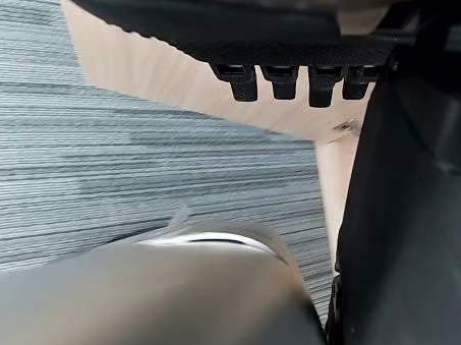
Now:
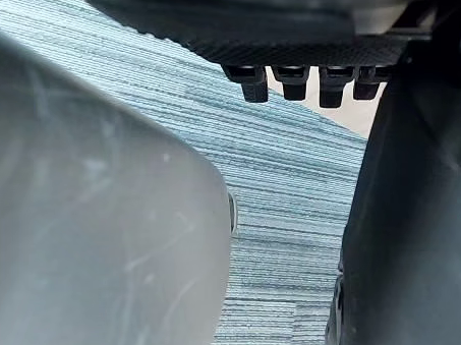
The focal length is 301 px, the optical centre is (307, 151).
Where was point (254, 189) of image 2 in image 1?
[224, 211]
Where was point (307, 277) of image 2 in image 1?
hidden
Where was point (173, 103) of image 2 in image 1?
[122, 153]
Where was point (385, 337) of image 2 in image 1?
on the gripper
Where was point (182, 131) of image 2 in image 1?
[139, 177]
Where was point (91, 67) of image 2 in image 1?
[27, 140]
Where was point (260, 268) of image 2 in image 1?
hidden
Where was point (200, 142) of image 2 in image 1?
[160, 183]
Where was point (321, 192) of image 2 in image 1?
[283, 196]
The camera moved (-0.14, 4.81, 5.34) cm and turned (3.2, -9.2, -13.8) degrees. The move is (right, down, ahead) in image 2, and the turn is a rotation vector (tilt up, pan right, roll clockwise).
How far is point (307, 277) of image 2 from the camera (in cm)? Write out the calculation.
Same point in image 1: hidden, so can't triangulate
Depth by eye ≈ 53.4 cm
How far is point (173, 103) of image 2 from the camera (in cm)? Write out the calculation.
Same point in image 1: (122, 153)
Lens distortion: small
Without the rotation = (122, 153) rotated by (-3.2, 9.2, 13.8) degrees = (185, 134)
Shift in y = 134 - 103 = 31 px
Pixels from centre = 134 - 151 = -17 px
Depth = (focal length · move down - pixels from centre · move ahead) / shift = (301 · 4.81 - (-17) · 5.34) / 31 = (1447.81 - (-90.78)) / 31 = 1538.59 / 31 = 49.6 cm
